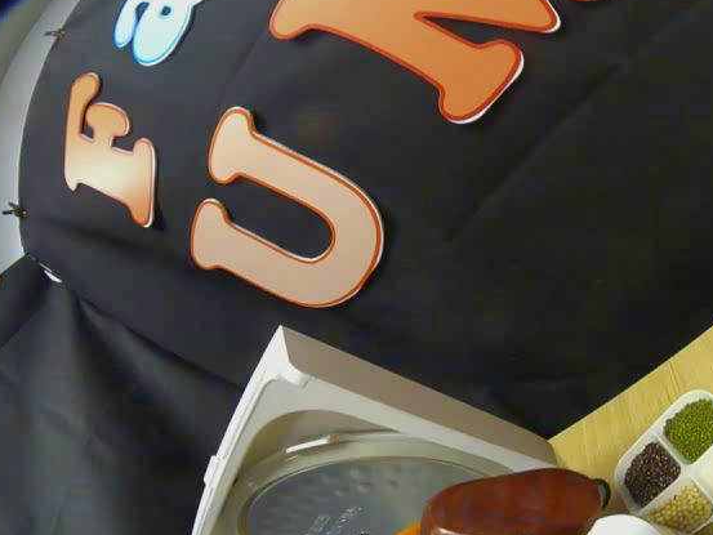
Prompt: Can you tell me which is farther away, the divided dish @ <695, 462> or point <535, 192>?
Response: Point <535, 192> is further.

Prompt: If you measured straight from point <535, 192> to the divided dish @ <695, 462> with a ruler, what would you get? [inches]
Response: Approximately 15.5in.

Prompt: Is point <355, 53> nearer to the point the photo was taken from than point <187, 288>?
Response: yes

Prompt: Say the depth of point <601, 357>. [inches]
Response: 22.1in.

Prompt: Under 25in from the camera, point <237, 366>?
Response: no

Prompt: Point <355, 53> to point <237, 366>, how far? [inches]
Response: approx 28.5in

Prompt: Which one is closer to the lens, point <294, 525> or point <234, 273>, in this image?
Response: Point <294, 525> is the nearer one.

